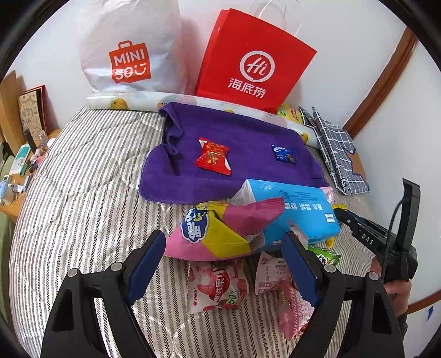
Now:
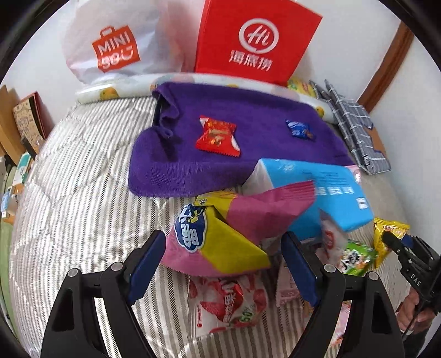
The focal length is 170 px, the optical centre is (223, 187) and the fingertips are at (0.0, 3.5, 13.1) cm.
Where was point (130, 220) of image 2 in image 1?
[140, 219]
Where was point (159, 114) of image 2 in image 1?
[166, 133]
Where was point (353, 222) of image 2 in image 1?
[320, 233]
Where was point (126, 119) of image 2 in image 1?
[134, 131]
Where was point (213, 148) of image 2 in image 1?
[209, 166]
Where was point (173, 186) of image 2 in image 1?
[178, 195]
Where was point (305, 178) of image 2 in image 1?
[281, 195]
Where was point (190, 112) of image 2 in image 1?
[191, 133]
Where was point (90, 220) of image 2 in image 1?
[104, 217]
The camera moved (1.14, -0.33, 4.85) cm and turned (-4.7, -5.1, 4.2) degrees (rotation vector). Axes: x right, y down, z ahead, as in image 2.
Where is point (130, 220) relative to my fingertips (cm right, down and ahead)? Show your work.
Same point in image 1: (140, 219)
Lens distortion: noticeable, but triangulation still works here
Without the rotation = (140, 219) rotated by (4.7, 5.1, -4.2) degrees = (161, 209)
Disparity in x = 161 - 130 = 31 px
Pixels from centre = 161 - 223 = -62 px
Depth = (focal length × move right - pixels from centre × move ahead) / disparity = (170 × 1.14 - (-62) × 4.85) / 31 = (193.8 - (-300.7)) / 31 = 494.5 / 31 = 16.0 cm
Right of the camera ≈ -10.0 cm
Down from the camera ≈ 3.6 cm
From the fingertips = (right, down, depth) - fingertips = (-10.0, 3.6, 16.0) - (0.0, 3.5, 13.1) = (-10.0, 0.1, 2.9) cm
If I closed now, would that point be between the fingertips? no
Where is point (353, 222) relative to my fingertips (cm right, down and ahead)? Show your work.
Same point in image 1: (320, 233)
Lens distortion: too large to triangulate
Estimated depth ≈ 14.0 cm
Right of the camera ≈ 13.9 cm
Down from the camera ≈ 3.8 cm
From the fingertips = (right, down, depth) - fingertips = (13.9, 3.8, 14.0) - (0.0, 3.5, 13.1) = (13.9, 0.3, 0.9) cm
If I closed now, would that point be between the fingertips? no
